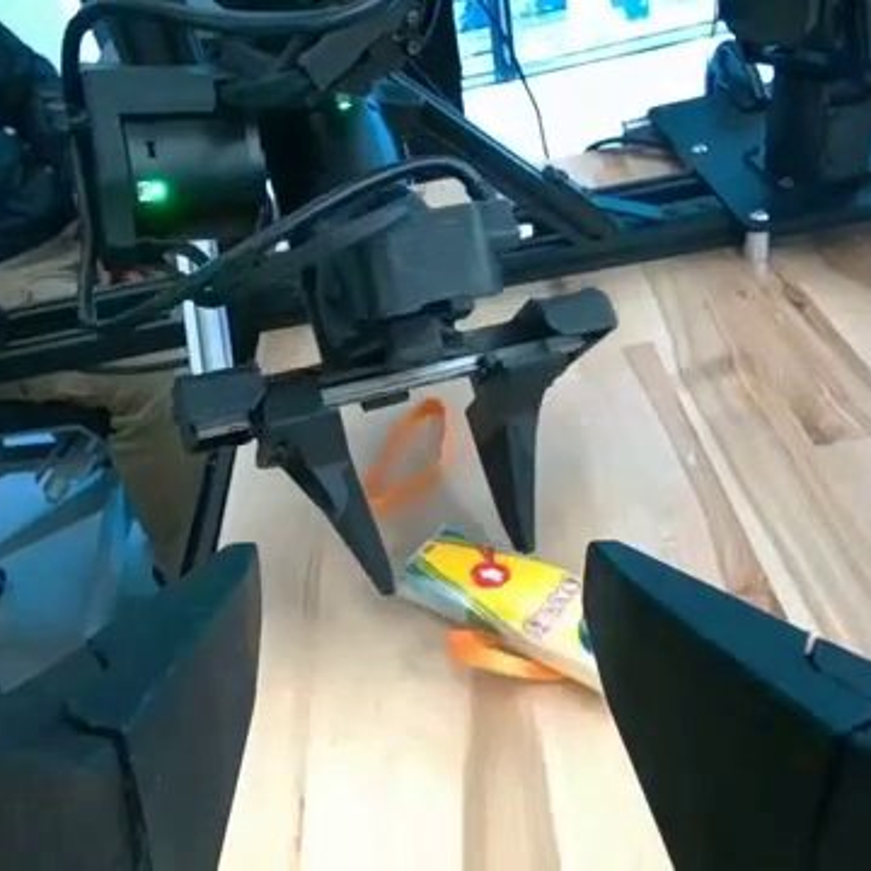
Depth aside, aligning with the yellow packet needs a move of 3.9 cm right and 10.5 cm down.
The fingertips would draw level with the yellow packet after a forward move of 16.2 cm.
